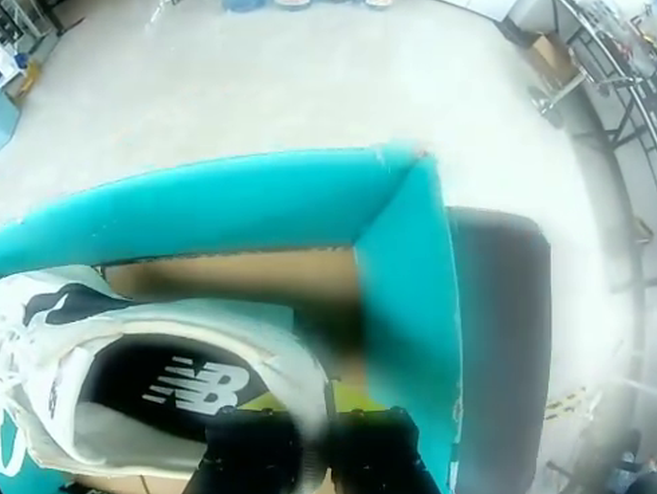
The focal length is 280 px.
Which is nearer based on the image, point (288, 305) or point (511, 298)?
point (288, 305)

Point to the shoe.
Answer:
[153,371]

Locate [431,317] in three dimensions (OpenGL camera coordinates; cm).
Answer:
(4.8, -3.2, -12.3)

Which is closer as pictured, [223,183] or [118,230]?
[223,183]

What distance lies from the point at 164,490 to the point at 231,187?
0.325 meters

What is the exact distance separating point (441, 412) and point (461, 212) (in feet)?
0.725

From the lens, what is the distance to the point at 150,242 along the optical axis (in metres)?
0.173

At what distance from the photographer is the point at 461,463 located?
22.3 cm

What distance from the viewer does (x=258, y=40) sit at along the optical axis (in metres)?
0.311

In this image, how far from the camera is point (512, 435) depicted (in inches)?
9.21

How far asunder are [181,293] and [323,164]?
7.30 inches

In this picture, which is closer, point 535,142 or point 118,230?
point 118,230

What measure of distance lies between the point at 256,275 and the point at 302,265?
4.0 centimetres

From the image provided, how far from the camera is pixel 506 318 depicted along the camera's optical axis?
25.9 cm

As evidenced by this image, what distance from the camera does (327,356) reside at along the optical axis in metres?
0.227

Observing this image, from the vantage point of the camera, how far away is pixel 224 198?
0.127 m

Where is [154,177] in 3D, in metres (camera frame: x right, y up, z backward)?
(-0.070, 0.030, -0.098)

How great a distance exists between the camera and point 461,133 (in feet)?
1.005
